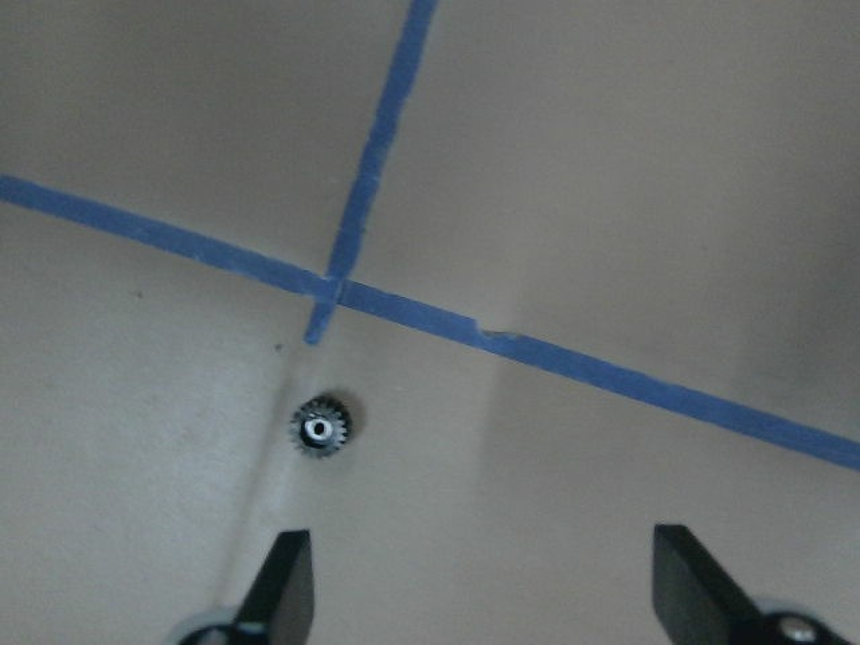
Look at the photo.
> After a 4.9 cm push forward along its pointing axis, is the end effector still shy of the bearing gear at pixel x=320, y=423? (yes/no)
Yes
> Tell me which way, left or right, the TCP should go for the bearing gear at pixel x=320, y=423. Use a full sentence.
To bring the tool in line with the bearing gear at pixel x=320, y=423, nudge it left.
